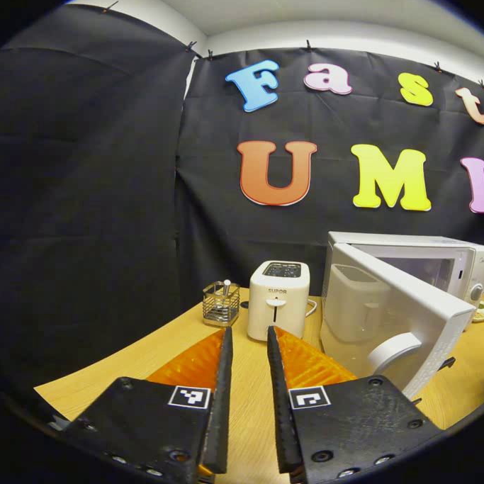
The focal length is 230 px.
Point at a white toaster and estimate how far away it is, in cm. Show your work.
Pixel: (279, 280)
Edges: (248, 298), (307, 303)
Size in pixels = sqrt((307 - 248)^2 + (303 - 298)^2) = 59 px
Physical size ≈ 11.1 cm
Distance = focal length * physical size / size in pixels = 230 * 11.1 / 59 = 43.3 cm
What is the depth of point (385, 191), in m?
0.75
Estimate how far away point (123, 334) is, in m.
0.66
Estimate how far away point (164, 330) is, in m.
0.43
